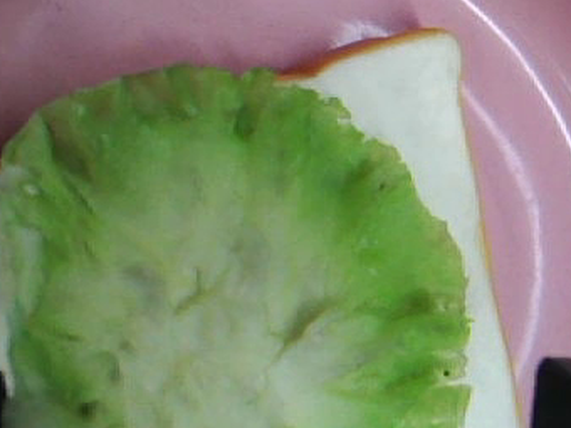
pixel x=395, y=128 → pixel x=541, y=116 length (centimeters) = 5.3
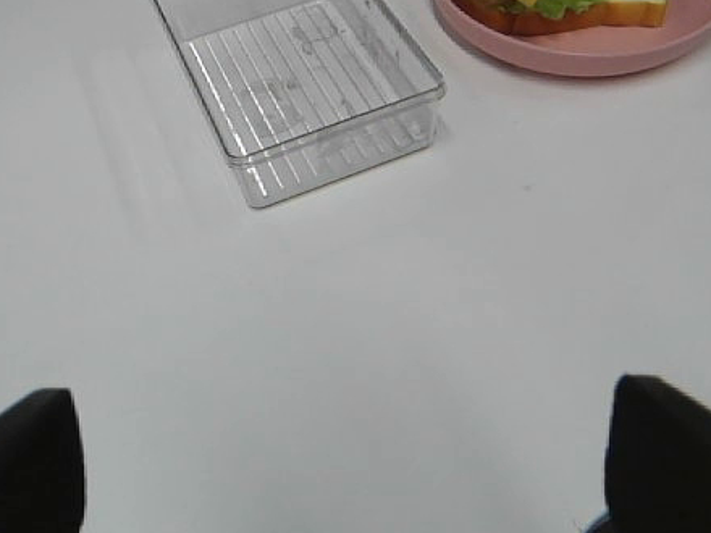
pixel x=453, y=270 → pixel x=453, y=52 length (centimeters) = 18.2
